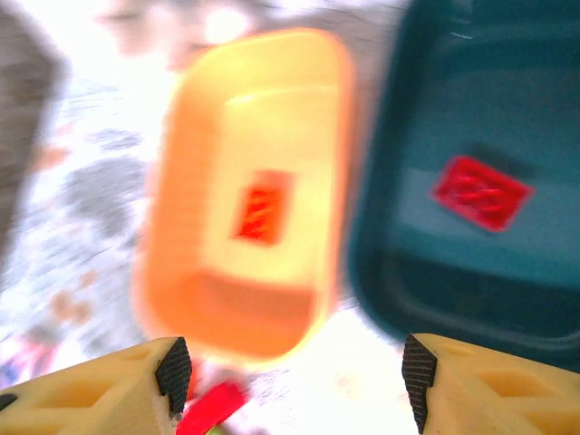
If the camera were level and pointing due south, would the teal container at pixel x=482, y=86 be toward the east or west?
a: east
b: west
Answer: b
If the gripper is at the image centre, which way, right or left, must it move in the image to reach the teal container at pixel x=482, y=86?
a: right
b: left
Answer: a
